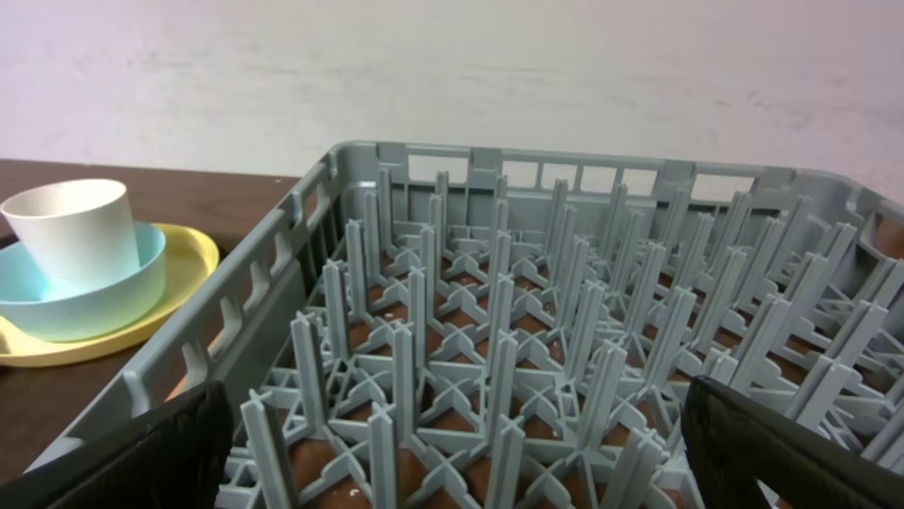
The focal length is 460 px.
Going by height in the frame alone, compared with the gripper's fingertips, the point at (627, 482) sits lower.
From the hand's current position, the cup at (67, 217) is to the left.
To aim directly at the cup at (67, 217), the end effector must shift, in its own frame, down.
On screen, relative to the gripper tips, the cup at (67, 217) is higher.
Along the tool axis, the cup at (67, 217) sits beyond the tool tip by 21.5 centimeters.
